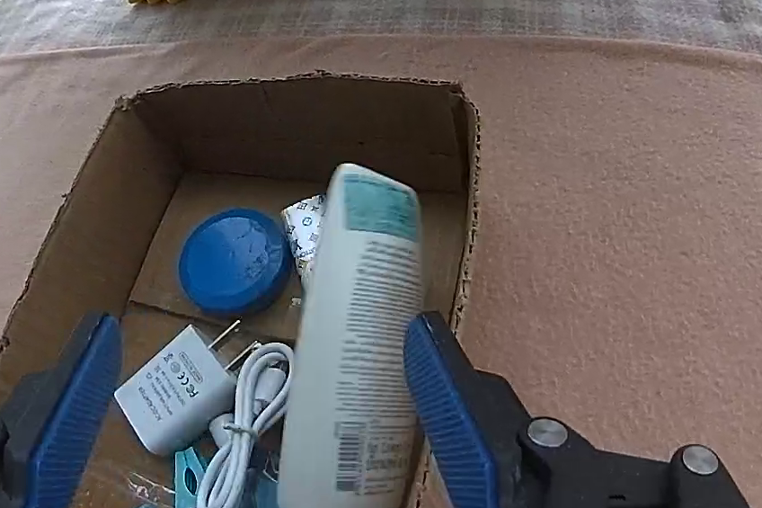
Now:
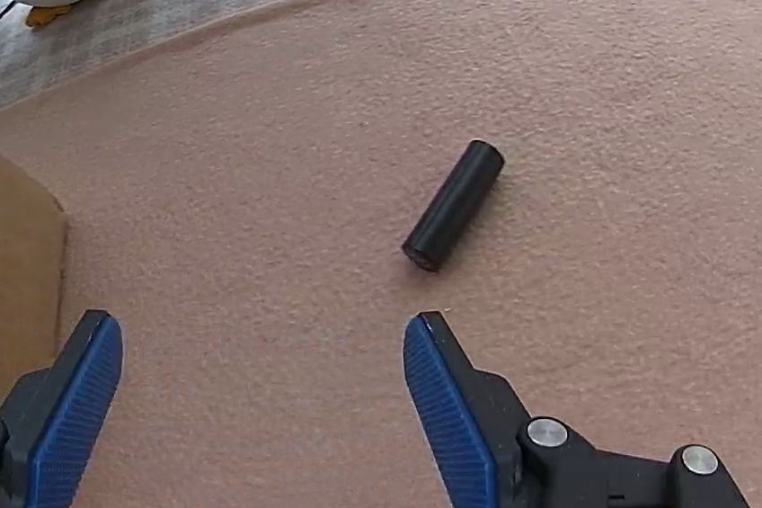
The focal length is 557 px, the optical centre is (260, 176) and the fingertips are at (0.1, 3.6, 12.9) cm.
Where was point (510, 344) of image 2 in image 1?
out of view
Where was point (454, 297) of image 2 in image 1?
out of view
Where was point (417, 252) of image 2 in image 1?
out of view
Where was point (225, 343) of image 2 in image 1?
[654, 396]
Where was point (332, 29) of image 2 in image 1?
[756, 102]
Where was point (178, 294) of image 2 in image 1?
[613, 331]
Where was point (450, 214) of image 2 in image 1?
out of view
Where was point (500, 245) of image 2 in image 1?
out of view
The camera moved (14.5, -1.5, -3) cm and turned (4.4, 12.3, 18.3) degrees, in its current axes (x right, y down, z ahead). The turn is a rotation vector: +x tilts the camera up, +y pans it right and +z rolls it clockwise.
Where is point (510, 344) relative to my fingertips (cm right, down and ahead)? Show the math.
Match in image 1: out of view, so can't triangulate
Depth ≈ 17.2 cm
Right of the camera ≈ 8.6 cm
Down from the camera ≈ 5.8 cm
From the fingertips = (right, down, depth) - fingertips = (8.6, 5.8, 17.2) - (0.1, 3.6, 12.9) = (8.5, 2.2, 4.3) cm
Is that point where the fingertips would close? no
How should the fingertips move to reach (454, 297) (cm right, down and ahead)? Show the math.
Match in image 1: out of view, so can't triangulate
Depth ≈ 18.9 cm
Right of the camera ≈ 7.0 cm
Down from the camera ≈ 4.3 cm
From the fingertips = (right, down, depth) - fingertips = (7.0, 4.3, 18.9) - (0.1, 3.6, 12.9) = (6.9, 0.7, 6.0) cm
Is that point where the fingertips would close? no
